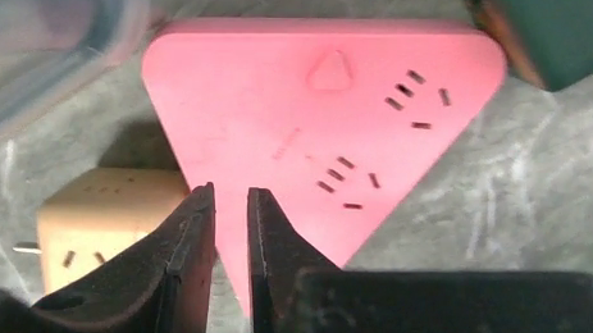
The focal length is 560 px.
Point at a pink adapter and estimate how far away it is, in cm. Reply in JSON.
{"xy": [316, 109], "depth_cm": 20.9}
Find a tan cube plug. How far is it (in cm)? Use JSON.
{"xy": [113, 205], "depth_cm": 21.7}
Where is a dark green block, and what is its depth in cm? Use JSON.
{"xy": [573, 7], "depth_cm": 17.2}
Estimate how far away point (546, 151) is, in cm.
23.9
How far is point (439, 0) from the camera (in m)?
0.230
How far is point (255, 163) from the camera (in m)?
0.216
